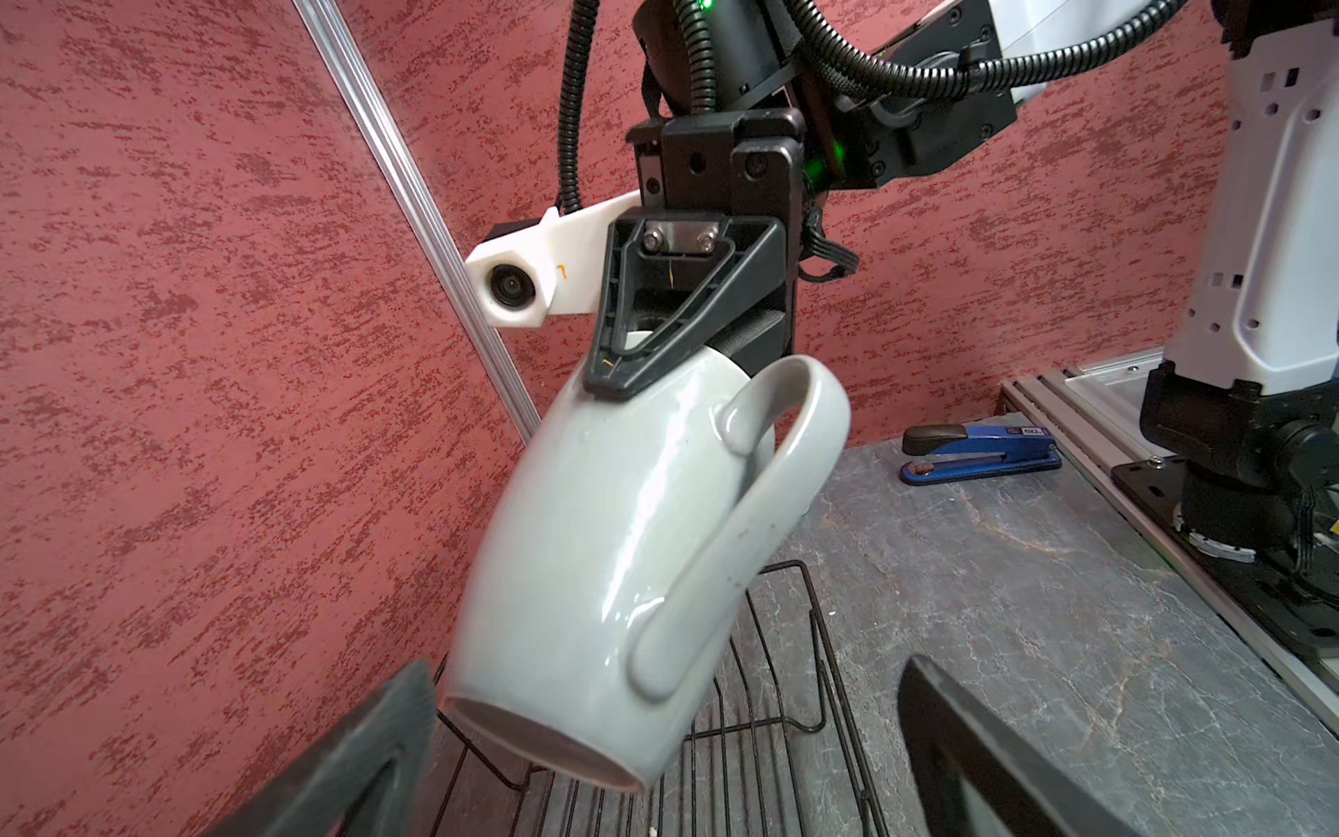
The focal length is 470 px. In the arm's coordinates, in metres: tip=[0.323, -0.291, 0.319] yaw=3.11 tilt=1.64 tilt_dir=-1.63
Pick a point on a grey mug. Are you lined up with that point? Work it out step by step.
Grey mug: pixel (630, 552)
Spot straight below the gripper: (665, 680)
Offset right in the picture ~ -0.002 m
Offset up in the picture ~ 0.017 m
Picture right, in the arm's axes = (cos(yaw), sin(yaw)) = (cos(3.11), sin(3.11)) = (-1.000, 0.032)
Picture up, in the arm's axes = (-sin(yaw), cos(yaw)) = (-0.032, -1.000)
Move = offset right * picture right + offset up * picture up = -0.002 * (-1.000, 0.032) + 0.017 * (-0.032, -1.000) = (0.001, -0.017) m
New position = tip + move = (0.323, -0.291) + (0.001, -0.017) = (0.324, -0.308) m
Length of the move = sqrt(0.001**2 + (-0.017)**2) = 0.017 m
Lined up (within 0.02 m)? 0.017 < 0.02, so yes
